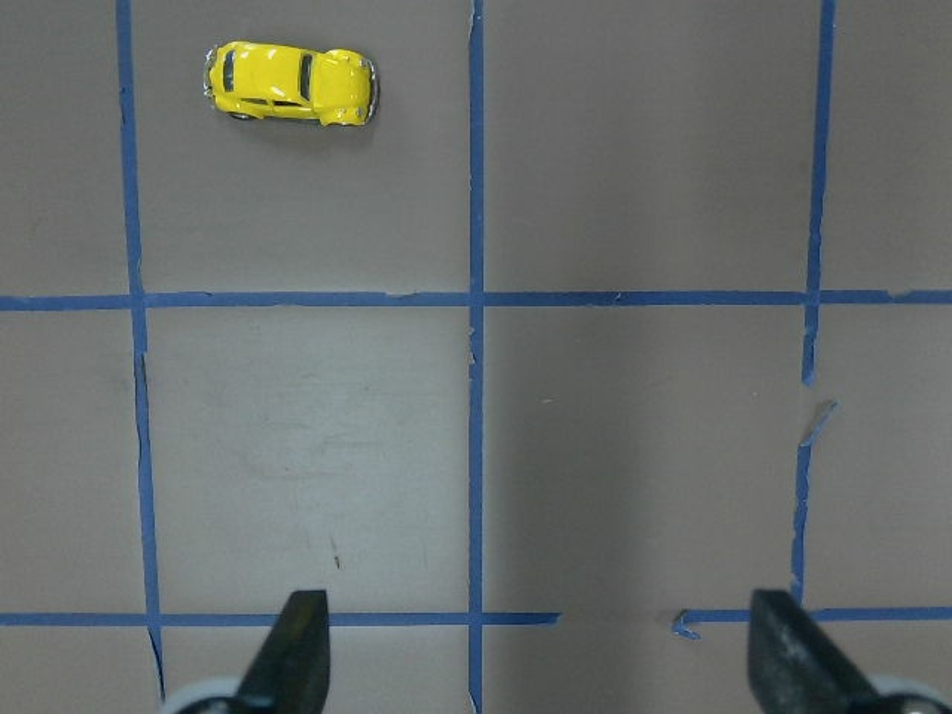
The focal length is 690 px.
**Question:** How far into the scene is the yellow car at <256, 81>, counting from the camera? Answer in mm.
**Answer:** Its depth is about 447 mm.

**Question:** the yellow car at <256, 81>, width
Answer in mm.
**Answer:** Around 44 mm, I'd say.

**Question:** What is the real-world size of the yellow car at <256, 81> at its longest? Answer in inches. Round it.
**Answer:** Around 5 in, longest side.

